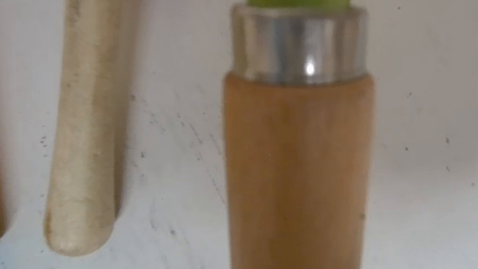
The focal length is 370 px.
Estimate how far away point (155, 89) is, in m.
0.142
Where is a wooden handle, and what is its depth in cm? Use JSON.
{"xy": [79, 205], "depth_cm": 12.4}
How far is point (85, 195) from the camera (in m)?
0.125
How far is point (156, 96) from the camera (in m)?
0.142
